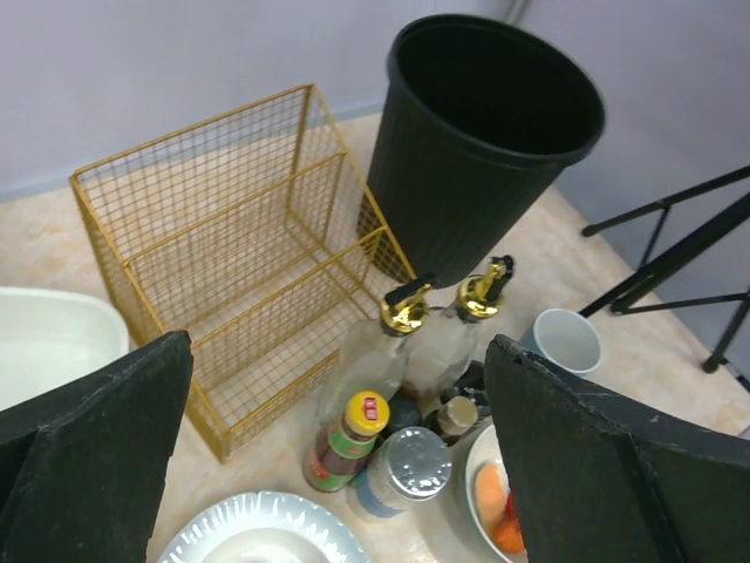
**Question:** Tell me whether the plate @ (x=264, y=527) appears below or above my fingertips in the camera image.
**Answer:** below

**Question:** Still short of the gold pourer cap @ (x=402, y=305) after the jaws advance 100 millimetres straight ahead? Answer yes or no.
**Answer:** yes

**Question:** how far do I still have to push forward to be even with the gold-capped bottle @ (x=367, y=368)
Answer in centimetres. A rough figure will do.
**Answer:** 13

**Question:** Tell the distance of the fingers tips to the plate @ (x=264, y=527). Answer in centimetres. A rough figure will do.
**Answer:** 40

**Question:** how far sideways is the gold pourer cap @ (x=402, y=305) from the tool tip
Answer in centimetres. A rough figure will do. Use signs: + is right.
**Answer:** 5

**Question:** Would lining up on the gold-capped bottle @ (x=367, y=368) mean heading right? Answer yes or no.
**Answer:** yes

